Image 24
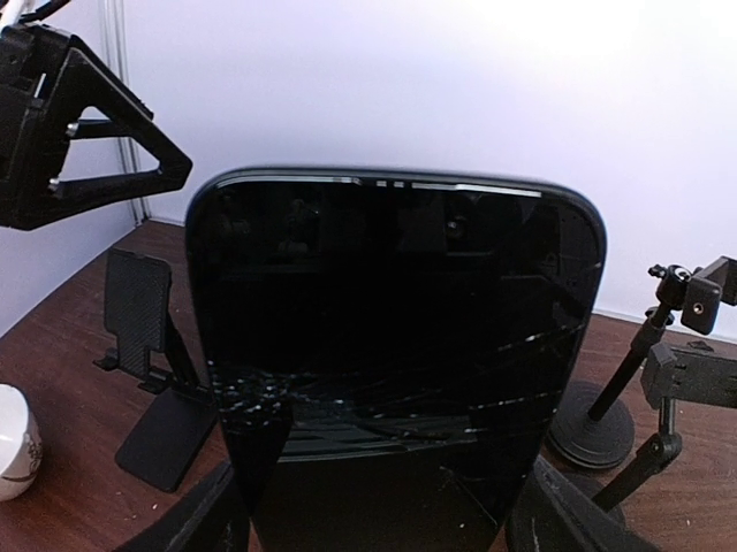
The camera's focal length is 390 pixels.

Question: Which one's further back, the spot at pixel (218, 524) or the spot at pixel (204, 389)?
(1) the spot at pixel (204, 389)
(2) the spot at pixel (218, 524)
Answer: 1

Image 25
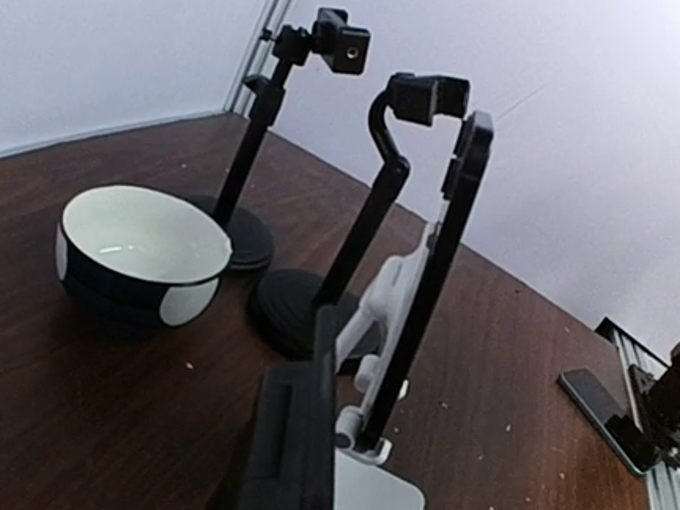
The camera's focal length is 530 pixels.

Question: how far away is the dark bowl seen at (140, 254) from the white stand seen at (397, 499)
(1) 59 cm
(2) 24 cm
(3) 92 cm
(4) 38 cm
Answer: 2

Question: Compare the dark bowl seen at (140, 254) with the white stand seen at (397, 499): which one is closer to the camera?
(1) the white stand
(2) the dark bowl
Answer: 1

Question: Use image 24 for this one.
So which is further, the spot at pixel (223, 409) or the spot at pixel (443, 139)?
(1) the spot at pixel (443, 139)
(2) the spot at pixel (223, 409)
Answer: 1

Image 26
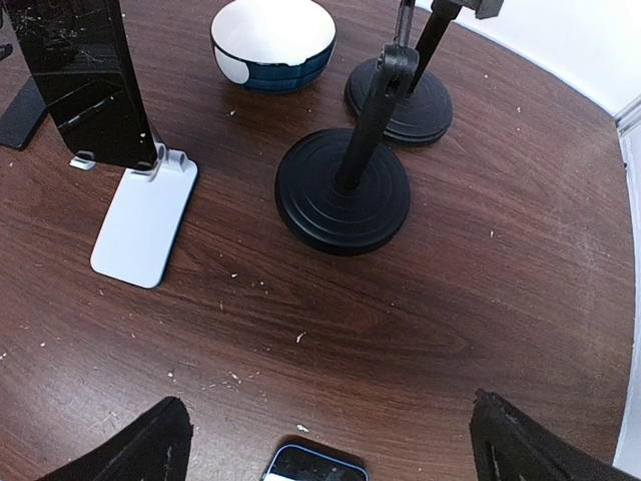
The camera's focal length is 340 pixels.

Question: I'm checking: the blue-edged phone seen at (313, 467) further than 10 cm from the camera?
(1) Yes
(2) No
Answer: 1

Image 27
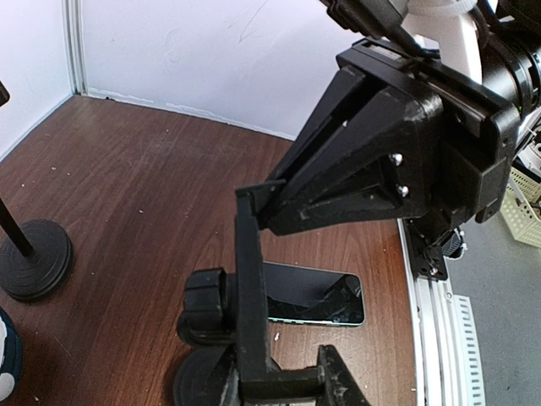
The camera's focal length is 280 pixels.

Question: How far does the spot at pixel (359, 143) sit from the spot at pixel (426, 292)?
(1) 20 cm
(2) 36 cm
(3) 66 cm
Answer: 2

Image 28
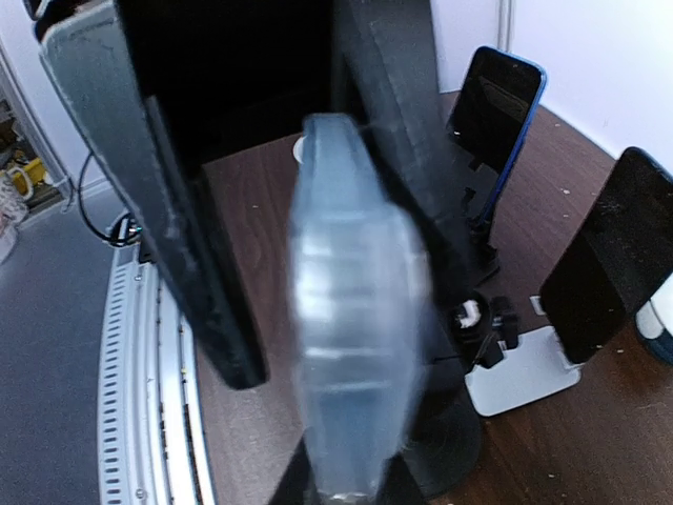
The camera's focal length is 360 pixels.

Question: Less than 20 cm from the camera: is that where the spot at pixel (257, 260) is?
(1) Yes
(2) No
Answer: 2

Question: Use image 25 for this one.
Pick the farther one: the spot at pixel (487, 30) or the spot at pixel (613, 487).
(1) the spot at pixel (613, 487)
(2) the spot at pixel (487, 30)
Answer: 2

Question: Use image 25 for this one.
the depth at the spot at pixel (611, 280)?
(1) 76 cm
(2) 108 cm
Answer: 1

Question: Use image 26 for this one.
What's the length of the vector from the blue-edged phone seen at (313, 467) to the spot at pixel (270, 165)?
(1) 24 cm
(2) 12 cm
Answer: 1

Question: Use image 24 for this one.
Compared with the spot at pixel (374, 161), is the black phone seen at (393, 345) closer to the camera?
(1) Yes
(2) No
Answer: 1

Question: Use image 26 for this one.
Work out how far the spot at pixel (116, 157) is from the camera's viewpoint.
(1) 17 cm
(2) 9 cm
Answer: 1

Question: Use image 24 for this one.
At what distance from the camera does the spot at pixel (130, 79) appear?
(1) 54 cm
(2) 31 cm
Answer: 1

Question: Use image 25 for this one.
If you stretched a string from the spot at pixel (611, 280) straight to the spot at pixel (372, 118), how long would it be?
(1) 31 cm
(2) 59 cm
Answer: 2

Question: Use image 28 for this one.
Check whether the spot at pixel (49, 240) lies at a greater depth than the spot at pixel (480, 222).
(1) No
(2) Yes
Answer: 2

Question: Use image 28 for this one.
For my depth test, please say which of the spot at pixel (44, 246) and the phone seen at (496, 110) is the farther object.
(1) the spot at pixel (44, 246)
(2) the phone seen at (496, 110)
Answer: 1

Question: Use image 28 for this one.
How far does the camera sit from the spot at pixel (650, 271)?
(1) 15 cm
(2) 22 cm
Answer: 1

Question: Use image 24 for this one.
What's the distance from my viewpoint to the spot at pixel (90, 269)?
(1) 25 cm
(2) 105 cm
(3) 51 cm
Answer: 3

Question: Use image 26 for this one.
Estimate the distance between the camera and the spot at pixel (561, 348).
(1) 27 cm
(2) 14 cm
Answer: 1

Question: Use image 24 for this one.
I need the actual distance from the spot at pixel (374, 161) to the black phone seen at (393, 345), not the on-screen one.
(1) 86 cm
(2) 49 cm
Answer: 2

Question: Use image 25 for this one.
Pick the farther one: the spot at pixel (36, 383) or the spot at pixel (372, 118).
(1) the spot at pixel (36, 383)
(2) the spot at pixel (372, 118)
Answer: 2

